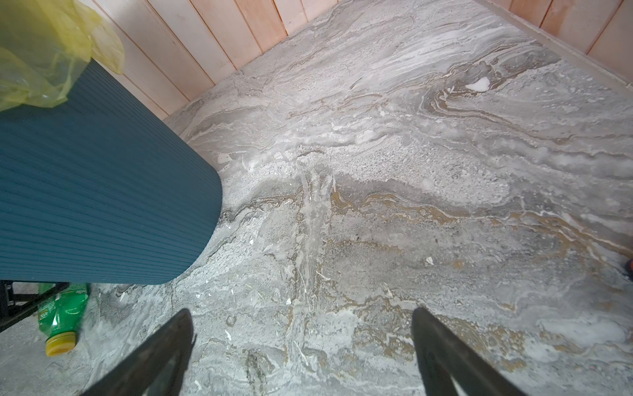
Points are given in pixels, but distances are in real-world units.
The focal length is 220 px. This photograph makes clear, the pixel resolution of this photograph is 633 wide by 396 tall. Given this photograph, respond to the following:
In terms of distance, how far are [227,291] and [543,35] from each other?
50.6 centimetres

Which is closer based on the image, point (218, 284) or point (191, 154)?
point (218, 284)

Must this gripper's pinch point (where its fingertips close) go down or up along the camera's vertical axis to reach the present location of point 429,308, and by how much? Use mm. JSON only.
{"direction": "down", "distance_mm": 39}

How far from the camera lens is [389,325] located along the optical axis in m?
0.191

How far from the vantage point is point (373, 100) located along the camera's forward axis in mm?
296

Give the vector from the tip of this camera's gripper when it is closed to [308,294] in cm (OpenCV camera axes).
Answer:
(0.9, 4.7, 13.5)

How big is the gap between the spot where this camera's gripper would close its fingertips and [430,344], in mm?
50

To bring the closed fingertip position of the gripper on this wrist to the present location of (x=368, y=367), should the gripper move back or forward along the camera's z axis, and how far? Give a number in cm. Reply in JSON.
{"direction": "forward", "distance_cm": 9.1}

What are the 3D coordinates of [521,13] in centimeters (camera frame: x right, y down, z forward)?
(31.2, -23.8, 31.3)

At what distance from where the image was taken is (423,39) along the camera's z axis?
304 mm

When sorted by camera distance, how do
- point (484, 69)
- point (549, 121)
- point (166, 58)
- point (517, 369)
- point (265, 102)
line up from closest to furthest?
1. point (517, 369)
2. point (549, 121)
3. point (484, 69)
4. point (265, 102)
5. point (166, 58)

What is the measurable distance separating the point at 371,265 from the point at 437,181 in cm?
10.4

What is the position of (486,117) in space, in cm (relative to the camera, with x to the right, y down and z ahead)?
(19.2, -7.4, 22.7)

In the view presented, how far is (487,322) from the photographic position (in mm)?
167

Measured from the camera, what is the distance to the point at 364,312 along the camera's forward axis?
0.664 ft

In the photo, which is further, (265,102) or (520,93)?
(265,102)

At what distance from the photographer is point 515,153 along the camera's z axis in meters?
0.204

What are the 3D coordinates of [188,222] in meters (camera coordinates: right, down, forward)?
(-0.141, 0.033, 0.277)

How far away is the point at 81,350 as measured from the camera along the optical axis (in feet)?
1.087

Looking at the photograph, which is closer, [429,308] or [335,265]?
[429,308]

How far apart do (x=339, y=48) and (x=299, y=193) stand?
0.251m

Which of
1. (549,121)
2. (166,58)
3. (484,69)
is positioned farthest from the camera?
(166,58)

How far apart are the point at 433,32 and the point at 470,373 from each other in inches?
14.73

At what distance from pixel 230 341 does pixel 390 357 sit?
16.4 cm

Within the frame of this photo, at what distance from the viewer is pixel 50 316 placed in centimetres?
34.5

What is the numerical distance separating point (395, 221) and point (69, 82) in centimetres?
28.5

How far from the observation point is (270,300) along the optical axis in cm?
24.3
